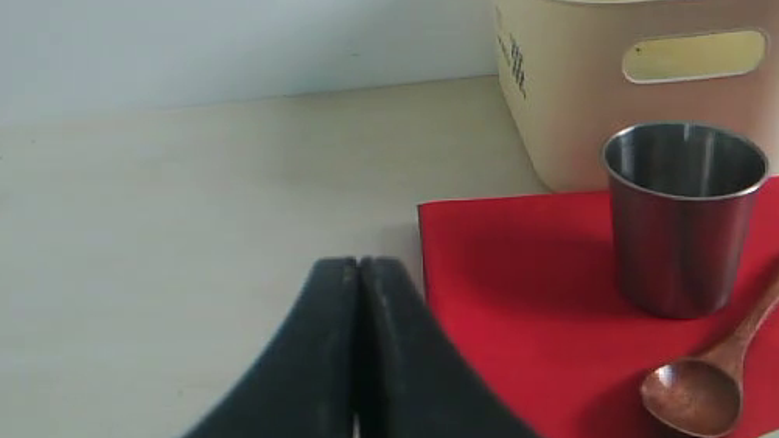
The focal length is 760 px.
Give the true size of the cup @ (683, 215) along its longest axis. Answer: 96 millimetres.
